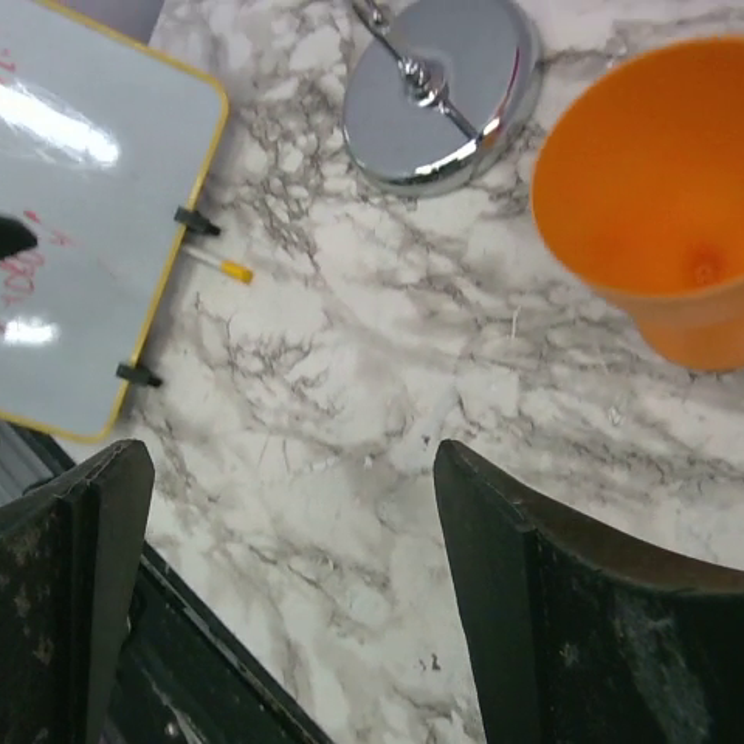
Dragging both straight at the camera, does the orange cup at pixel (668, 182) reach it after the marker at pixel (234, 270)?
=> no
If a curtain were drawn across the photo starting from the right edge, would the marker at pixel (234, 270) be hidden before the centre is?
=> no
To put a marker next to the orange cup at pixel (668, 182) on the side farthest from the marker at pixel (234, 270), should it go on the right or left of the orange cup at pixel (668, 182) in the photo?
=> right
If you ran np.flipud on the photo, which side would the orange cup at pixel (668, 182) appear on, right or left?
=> right
